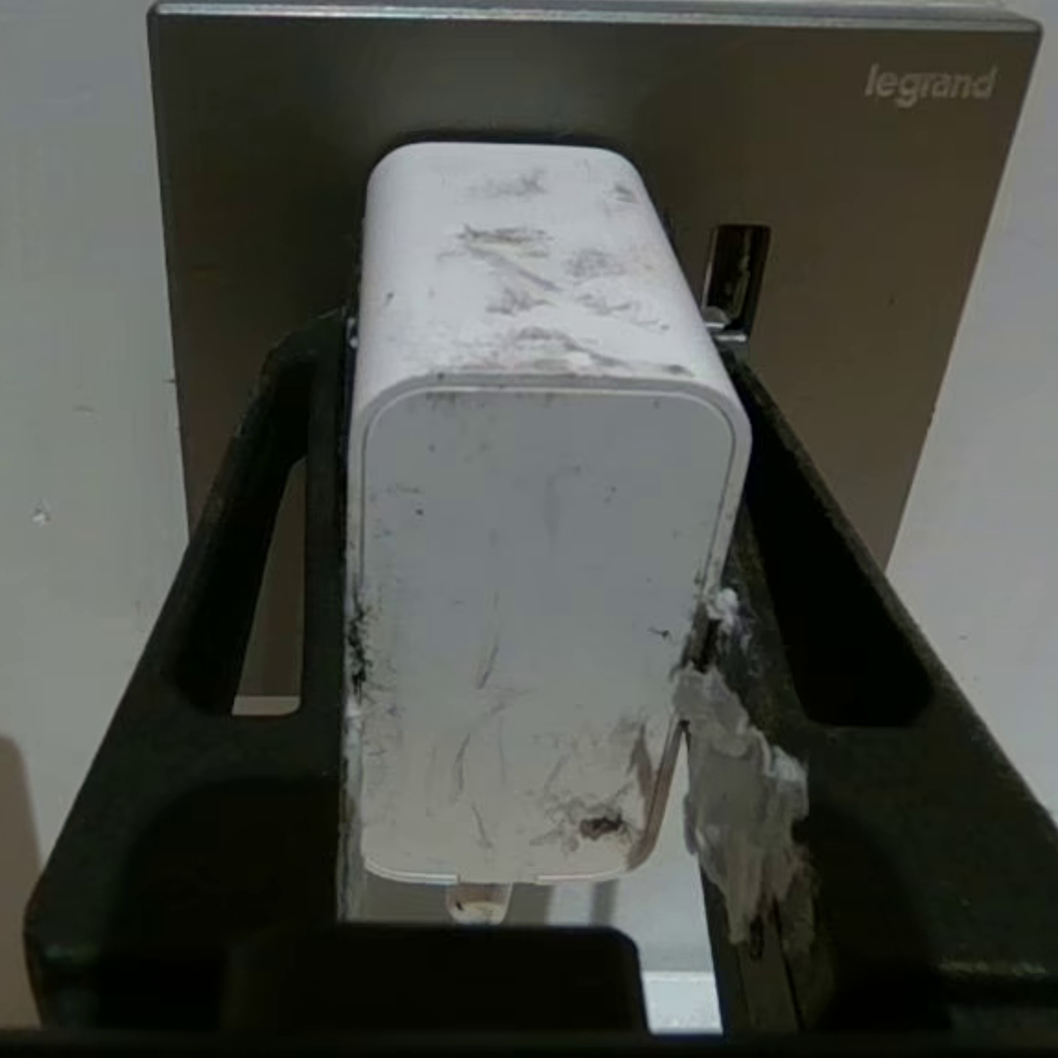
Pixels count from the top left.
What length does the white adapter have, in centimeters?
roughly 7.1 cm

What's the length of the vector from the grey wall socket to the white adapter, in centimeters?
roughly 6.2 cm

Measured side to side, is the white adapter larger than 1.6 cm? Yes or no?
yes

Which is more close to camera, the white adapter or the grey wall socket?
the white adapter

